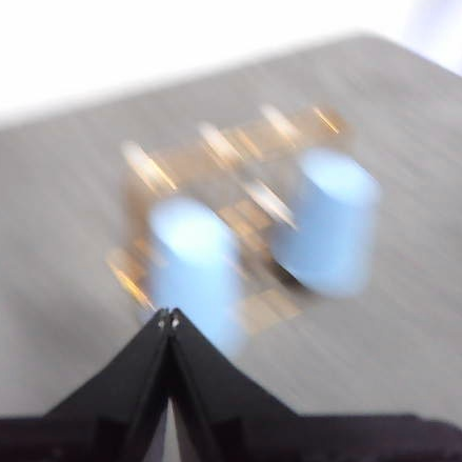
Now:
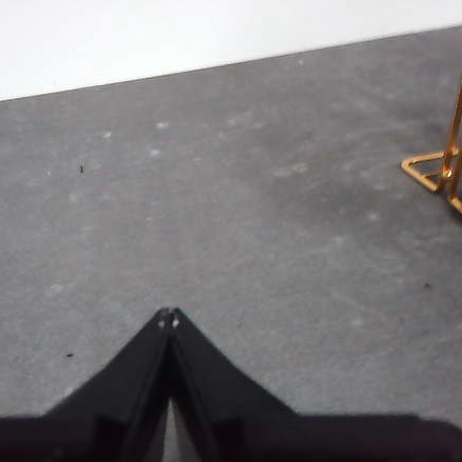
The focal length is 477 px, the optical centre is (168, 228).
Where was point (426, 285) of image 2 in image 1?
hidden
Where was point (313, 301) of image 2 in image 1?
hidden
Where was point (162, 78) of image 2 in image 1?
out of view
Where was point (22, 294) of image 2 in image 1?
out of view
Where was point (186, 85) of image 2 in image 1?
out of view
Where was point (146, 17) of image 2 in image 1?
out of view
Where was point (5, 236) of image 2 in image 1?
out of view
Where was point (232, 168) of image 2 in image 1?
out of view
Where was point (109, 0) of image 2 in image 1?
out of view
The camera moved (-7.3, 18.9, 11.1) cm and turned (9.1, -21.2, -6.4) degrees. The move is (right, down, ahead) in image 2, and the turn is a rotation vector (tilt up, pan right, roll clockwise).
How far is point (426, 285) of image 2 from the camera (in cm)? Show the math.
In image 1: hidden, so can't triangulate
Estimated depth ≈ 29.1 cm
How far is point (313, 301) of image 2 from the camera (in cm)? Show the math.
In image 1: hidden, so can't triangulate
Estimated depth ≈ 29.1 cm
